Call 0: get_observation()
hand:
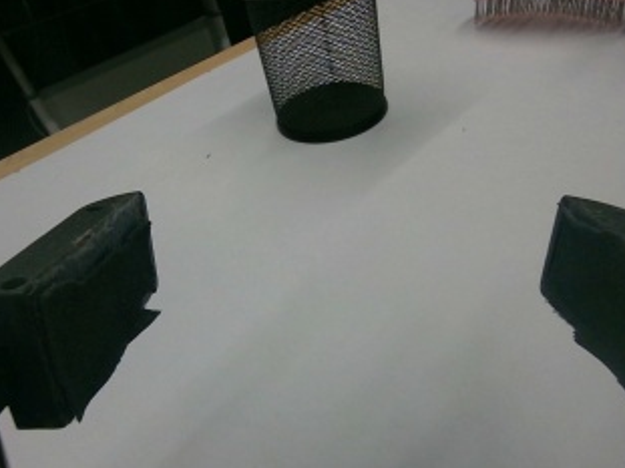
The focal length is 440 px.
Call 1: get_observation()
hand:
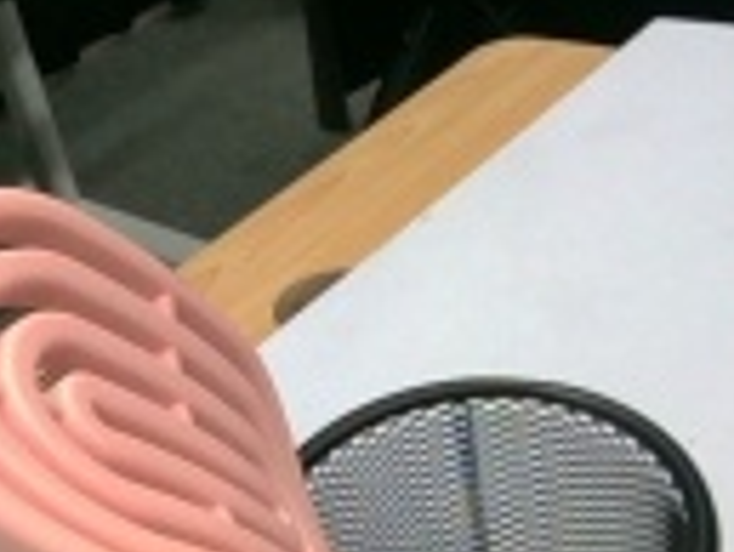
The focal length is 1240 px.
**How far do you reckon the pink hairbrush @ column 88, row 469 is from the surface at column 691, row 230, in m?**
0.383 m.

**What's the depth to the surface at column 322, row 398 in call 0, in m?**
0.160 m.

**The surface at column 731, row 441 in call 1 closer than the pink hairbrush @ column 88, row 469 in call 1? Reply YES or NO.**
NO.

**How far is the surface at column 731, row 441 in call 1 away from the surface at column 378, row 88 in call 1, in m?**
1.322 m.

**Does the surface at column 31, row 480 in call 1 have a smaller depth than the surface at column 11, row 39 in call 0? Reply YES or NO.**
YES.

